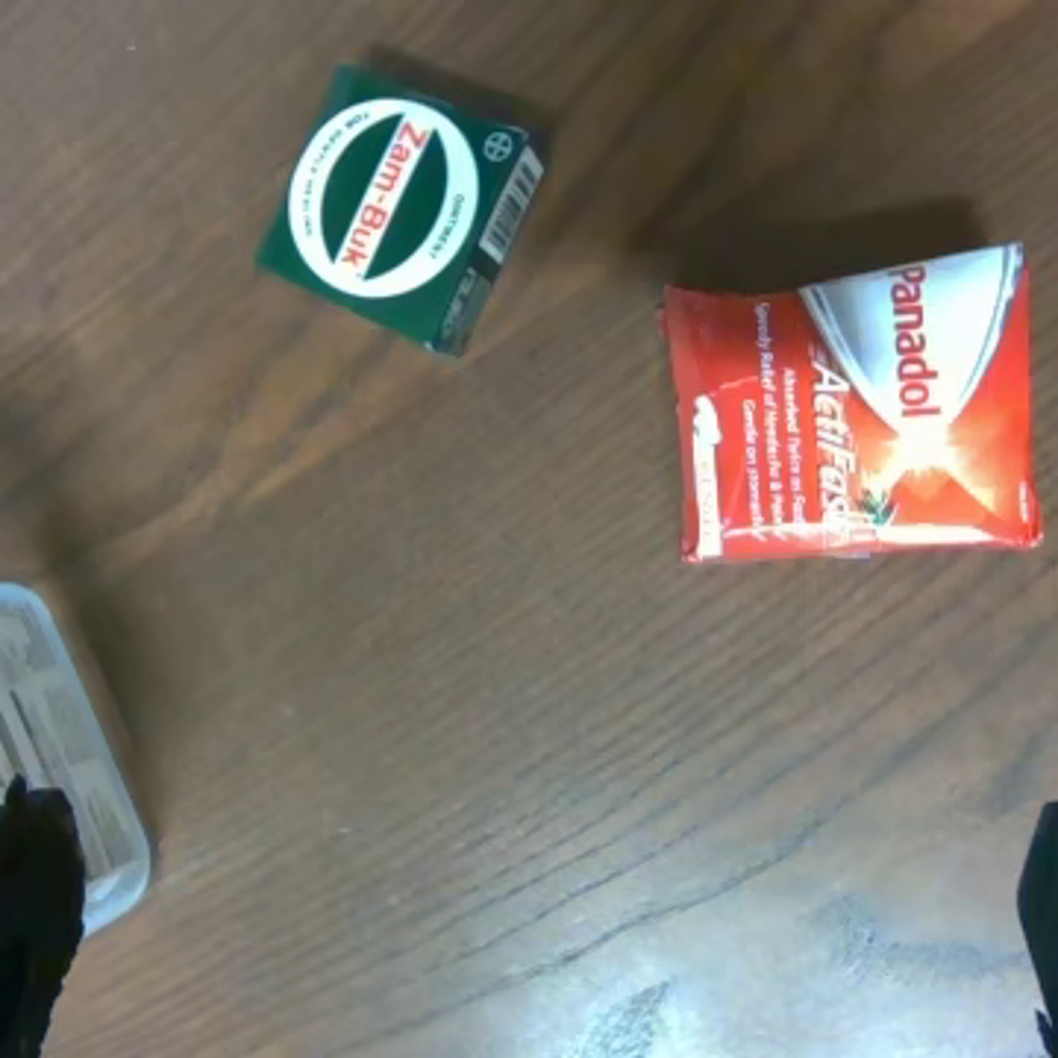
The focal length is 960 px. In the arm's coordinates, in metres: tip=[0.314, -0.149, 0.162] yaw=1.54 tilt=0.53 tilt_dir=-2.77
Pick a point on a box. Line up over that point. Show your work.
Box: pixel (418, 174)
Spot straight below the gripper: (695, 687)
Offset right in the picture ≈ -0.071 m
Offset up in the picture ≈ 0.140 m
Picture right, in the arm's axes = (cos(yaw), sin(yaw)) = (cos(1.54), sin(1.54)) = (0.031, 1.000)
Picture up, in the arm's axes = (-sin(yaw), cos(yaw)) = (-1.000, 0.031)
Move = offset right × picture right + offset up × picture up = -0.071 × (0.031, 1.000) + 0.140 × (-1.000, 0.031) = (-0.142, -0.067) m
New position = tip + move = (0.314, -0.149) + (-0.142, -0.067) = (0.172, -0.216) m
Distance to move = √((-0.142)² + (-0.067)²) = 0.157 m
Lined up before moving (within 0.02 m)? 0.157 ≥ 0.02, so no
